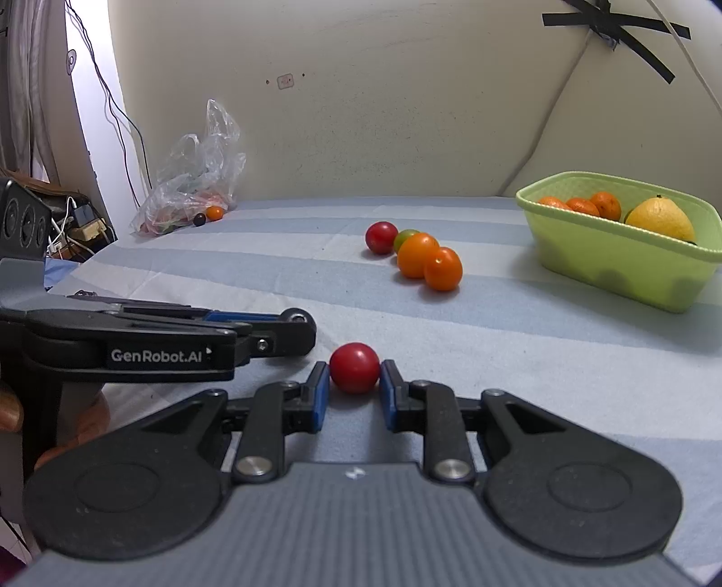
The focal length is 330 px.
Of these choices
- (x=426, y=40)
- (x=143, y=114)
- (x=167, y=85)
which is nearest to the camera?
(x=426, y=40)

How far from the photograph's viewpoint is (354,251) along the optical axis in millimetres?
316

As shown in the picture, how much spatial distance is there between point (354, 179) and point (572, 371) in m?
0.468

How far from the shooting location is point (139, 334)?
0.099 metres

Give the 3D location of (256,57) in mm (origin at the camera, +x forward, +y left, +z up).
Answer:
(481, 170, 416)

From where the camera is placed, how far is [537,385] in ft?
0.461

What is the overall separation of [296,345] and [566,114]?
43.6 centimetres

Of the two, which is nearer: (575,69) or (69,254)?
(575,69)

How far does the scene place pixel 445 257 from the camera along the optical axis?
21.7 centimetres

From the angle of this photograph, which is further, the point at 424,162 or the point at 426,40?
the point at 424,162

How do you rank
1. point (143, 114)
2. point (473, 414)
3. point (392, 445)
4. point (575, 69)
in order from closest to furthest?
point (473, 414) → point (392, 445) → point (575, 69) → point (143, 114)

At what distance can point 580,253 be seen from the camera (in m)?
0.189

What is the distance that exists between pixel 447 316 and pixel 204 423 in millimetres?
165

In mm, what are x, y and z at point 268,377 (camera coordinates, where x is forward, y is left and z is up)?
(186, 48, -51)

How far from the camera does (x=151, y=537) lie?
3.4 centimetres

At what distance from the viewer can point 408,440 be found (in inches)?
5.30

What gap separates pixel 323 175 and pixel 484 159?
10.73 inches

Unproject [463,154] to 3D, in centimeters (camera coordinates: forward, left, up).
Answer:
(43.5, -15.9, 19.3)

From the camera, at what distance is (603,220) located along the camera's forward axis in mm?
158

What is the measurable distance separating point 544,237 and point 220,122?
2.011 feet

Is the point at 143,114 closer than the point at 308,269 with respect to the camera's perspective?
No

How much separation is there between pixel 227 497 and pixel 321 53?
1.854 feet

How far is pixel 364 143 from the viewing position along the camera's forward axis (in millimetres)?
494
